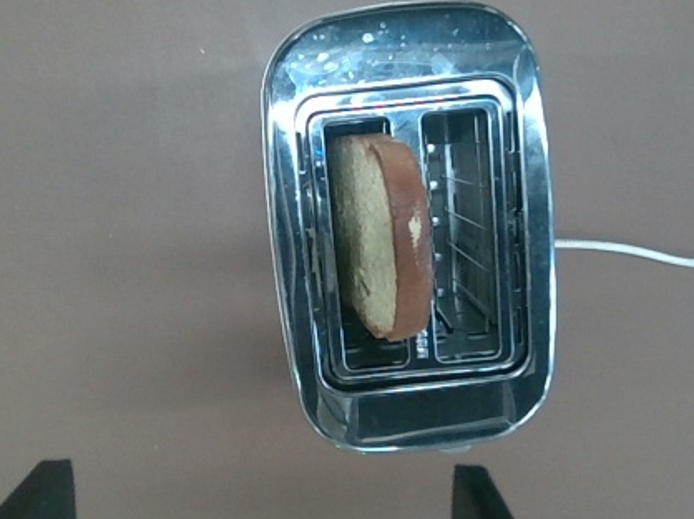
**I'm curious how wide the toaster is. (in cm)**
15.4 centimetres.

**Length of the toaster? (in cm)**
24.8 centimetres.

